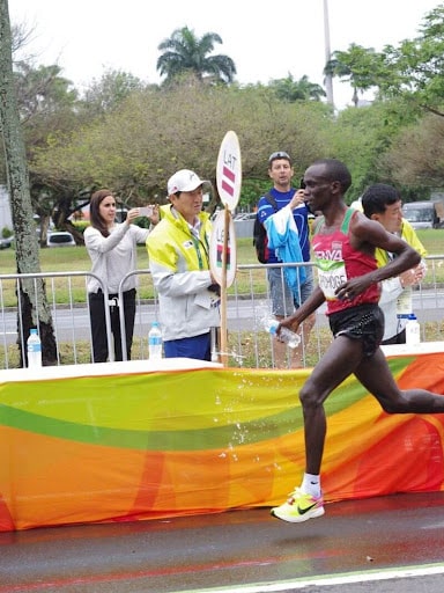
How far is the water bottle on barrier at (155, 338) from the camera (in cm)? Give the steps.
Endpoints: (154, 321), (155, 360)
Physical size ~ 25.1 cm
Size in pixels = sqrt((155 - 154)**2 + (360 - 321)**2) = 39 px
Focal length ~ 1150 px
Distance from the camera = focal length * physical size / size in pixels = 1150 * 25.1 / 39 = 740.1 cm
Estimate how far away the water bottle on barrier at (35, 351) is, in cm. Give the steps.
Endpoints: (33, 328), (35, 368)
Physical size ~ 25.8 cm
Size in pixels = sqrt((35 - 33)**2 + (368 - 328)**2) = 40 px
Distance from the camera = focal length * physical size / size in pixels = 1150 * 25.8 / 40 = 741.8 cm
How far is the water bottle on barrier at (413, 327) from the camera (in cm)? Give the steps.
Endpoints: (411, 313), (413, 345)
Physical size ~ 22.6 cm
Size in pixels = sqrt((413 - 411)**2 + (345 - 313)**2) = 32 px
Distance from the camera = focal length * physical size / size in pixels = 1150 * 22.6 / 32 = 812.2 cm
